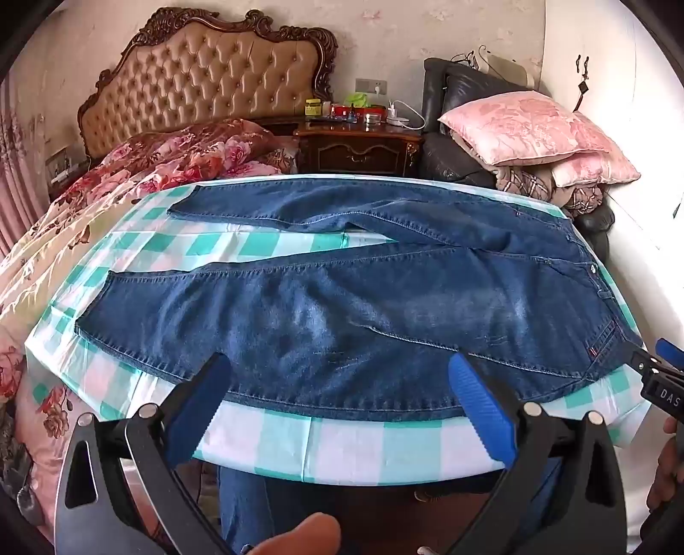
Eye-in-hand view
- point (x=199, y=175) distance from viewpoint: 30.8in.
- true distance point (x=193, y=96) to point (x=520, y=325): 73.0in.
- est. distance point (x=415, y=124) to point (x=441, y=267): 45.5in.
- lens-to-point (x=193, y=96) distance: 44.5in.
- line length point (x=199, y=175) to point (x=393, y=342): 34.2in.
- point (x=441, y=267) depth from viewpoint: 14.4in.
